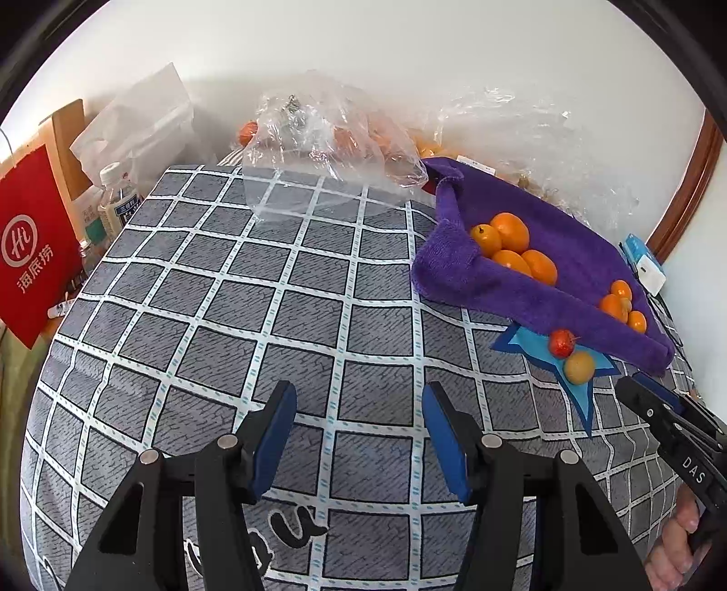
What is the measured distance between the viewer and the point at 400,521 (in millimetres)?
99

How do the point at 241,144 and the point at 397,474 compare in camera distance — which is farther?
the point at 241,144

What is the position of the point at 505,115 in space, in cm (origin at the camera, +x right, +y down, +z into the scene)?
(22.0, -30.0, 29.6)

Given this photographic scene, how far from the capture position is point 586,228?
29.9 cm

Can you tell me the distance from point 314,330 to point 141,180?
0.366 meters

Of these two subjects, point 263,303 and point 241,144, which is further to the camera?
point 241,144

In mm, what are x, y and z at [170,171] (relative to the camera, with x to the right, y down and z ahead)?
(-195, -149, 211)

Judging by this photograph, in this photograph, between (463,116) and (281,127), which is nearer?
(281,127)

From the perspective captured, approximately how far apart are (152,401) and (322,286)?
122 mm

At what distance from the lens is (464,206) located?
27.7 cm

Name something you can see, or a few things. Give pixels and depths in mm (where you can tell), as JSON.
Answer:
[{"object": "checked cloth", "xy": [255, 291], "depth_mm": 163}, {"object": "red bag", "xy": [34, 246]}]

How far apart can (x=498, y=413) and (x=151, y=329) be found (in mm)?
207

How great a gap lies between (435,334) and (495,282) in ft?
0.187

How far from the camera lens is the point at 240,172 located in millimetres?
227

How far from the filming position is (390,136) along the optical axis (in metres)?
0.263

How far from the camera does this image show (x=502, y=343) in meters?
0.175

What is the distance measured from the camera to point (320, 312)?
16.3cm

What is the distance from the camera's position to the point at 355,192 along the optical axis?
0.242m
